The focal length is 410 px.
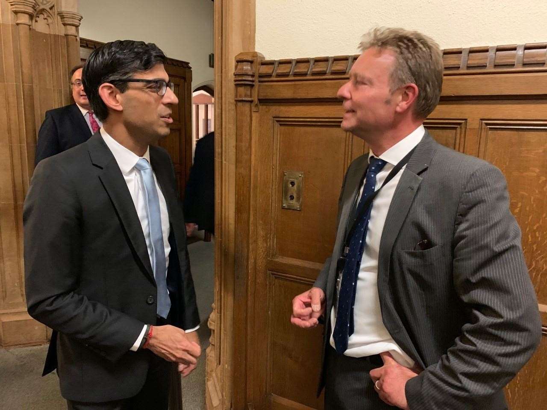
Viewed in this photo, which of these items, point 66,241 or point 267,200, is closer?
point 66,241

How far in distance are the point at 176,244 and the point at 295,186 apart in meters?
0.58

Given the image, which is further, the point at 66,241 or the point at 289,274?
the point at 289,274

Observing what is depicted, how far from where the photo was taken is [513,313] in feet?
2.97

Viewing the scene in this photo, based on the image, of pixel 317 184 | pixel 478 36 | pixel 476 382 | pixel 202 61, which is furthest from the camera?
pixel 202 61

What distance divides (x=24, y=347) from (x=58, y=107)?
175cm

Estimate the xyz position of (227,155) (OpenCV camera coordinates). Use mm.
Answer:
(-206, -226, 1871)

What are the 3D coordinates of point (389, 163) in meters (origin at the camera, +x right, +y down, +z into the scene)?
(0.34, -0.12, 1.21)

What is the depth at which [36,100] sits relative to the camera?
2873 millimetres

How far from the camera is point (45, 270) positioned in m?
1.11

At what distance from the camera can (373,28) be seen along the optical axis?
4.94 feet

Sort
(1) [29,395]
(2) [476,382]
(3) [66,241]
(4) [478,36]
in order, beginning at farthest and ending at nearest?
(1) [29,395]
(4) [478,36]
(3) [66,241]
(2) [476,382]

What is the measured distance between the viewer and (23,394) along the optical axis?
2.45m

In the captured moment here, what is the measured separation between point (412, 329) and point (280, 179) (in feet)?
2.94

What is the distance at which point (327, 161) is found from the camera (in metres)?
1.68

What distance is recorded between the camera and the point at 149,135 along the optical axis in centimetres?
131

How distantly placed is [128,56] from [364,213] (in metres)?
0.85

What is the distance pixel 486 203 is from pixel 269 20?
120 cm

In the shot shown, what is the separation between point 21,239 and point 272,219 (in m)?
2.12

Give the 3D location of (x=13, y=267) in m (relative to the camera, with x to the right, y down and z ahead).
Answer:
(-1.87, 0.45, 2.97)

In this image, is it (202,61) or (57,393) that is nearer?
(57,393)

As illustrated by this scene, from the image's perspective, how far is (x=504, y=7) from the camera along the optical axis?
131 centimetres

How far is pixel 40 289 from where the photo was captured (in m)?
1.11
